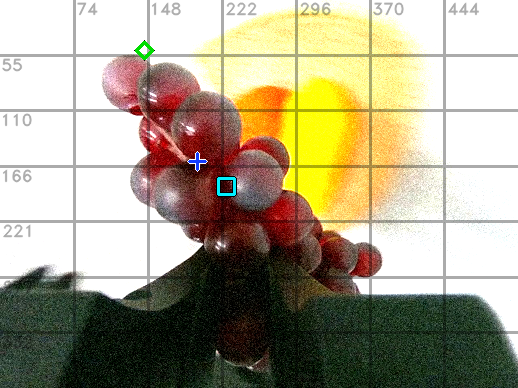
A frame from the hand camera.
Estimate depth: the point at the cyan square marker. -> The camera is 96 mm from the point at the cyan square marker.
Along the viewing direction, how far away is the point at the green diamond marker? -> Roughly 429 mm.
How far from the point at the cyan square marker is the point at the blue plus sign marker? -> Just about 12 mm.
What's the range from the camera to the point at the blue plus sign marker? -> The camera is 94 mm from the point at the blue plus sign marker.
